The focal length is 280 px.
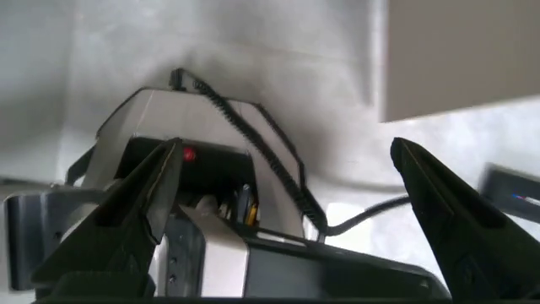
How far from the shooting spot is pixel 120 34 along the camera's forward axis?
0.810 m

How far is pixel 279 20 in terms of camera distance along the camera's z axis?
0.748m

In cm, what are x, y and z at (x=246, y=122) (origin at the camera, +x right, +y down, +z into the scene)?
(-4.2, -5.6, 52.4)

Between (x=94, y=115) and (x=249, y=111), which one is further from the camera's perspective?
(x=94, y=115)

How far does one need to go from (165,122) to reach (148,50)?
0.377 metres

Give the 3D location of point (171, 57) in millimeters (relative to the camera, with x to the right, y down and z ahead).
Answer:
(-281, -271, 797)

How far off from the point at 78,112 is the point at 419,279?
0.975 meters

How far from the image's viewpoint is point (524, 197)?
638 mm

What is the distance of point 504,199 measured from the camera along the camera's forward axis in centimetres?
64.6

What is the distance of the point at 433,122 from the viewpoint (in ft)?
2.345

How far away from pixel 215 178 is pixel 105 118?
0.521 meters

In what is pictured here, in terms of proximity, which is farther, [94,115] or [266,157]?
[94,115]

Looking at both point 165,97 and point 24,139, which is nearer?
point 165,97

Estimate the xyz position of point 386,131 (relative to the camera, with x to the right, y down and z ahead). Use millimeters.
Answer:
(312, -53, 727)

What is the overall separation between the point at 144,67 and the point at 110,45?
0.411ft

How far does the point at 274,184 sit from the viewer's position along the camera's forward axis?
53.3 centimetres

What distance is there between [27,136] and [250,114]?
0.704 metres

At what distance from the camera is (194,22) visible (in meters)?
0.779

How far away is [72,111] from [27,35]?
8.85 inches

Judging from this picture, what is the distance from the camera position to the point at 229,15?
0.764m

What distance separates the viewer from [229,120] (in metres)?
0.526
